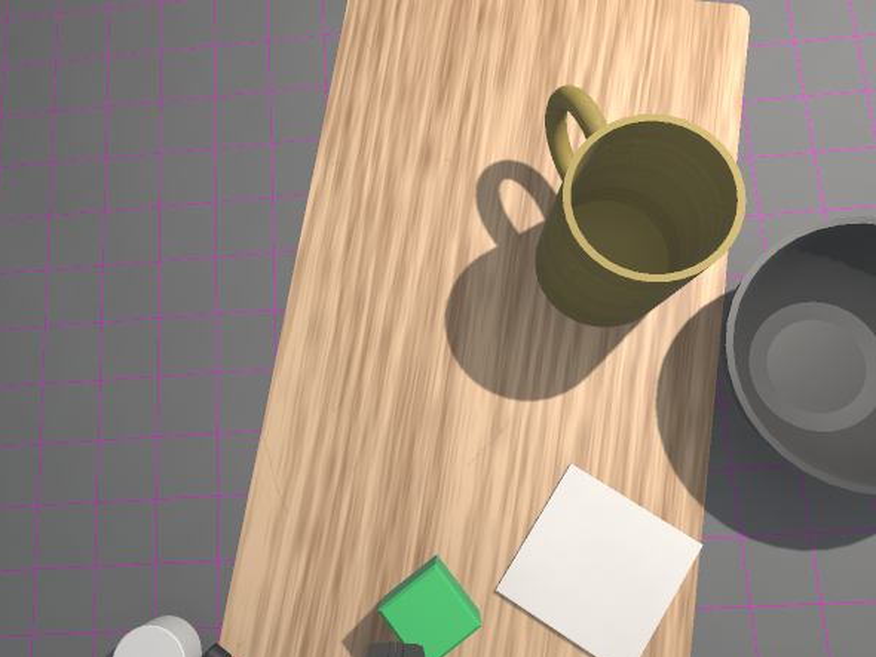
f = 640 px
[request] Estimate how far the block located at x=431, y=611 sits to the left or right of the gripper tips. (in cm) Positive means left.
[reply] -1.2
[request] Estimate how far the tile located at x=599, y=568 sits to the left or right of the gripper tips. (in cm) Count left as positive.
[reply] -9.2
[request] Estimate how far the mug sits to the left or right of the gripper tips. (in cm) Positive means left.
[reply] -11.6
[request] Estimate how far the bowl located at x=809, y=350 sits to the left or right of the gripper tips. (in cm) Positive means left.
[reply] -19.4
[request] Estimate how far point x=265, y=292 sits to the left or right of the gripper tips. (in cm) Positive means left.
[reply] 7.3
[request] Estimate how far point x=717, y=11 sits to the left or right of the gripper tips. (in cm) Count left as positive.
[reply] -16.8
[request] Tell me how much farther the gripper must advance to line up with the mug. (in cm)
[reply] 23.4
